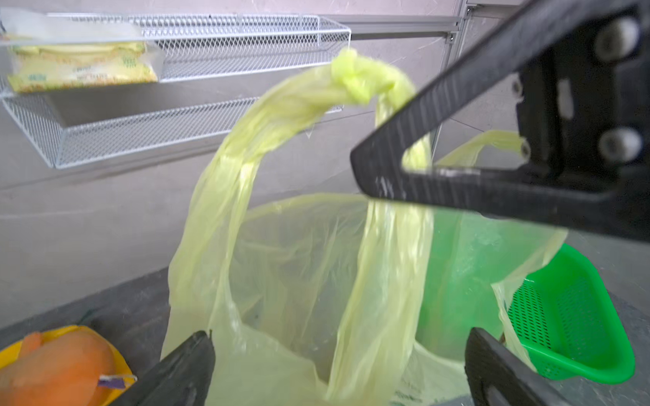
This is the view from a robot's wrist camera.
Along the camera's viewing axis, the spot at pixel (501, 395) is 7.5 centimetres out.
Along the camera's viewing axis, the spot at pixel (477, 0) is 60.9 centimetres out.
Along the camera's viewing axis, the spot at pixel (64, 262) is 49.4 centimetres out.
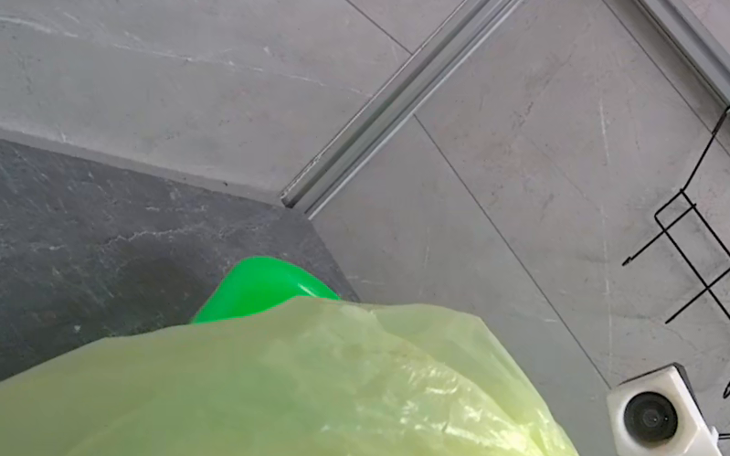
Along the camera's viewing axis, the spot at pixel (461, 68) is 77.7 centimetres out.
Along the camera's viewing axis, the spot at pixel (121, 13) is 53.7 centimetres out.
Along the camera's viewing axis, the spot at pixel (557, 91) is 71.1 centimetres out.
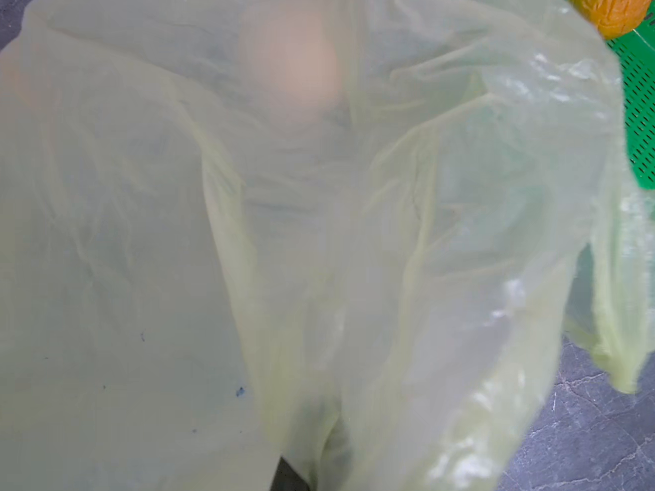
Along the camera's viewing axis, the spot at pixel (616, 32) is 30.7 centimetres out.
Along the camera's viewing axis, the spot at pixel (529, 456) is 28.1 centimetres out.
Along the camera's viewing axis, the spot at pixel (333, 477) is 6.9 centimetres out.
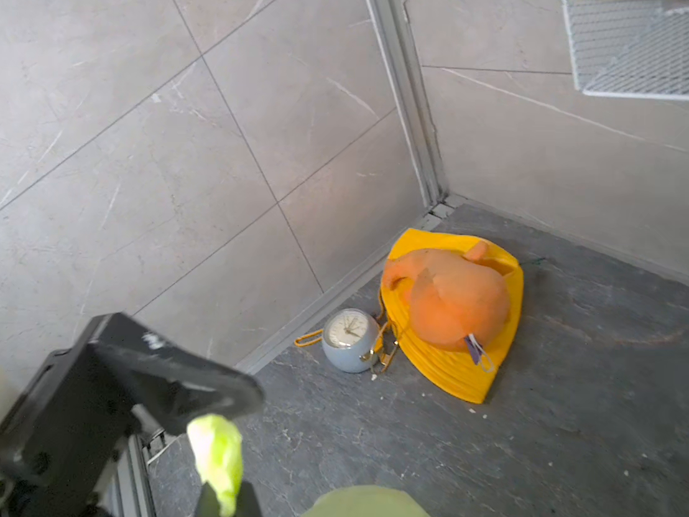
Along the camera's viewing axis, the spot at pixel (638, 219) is 61.6 centimetres out.
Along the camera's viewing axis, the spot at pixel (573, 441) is 51.0 centimetres out.
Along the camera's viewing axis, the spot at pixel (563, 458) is 50.1 centimetres out.
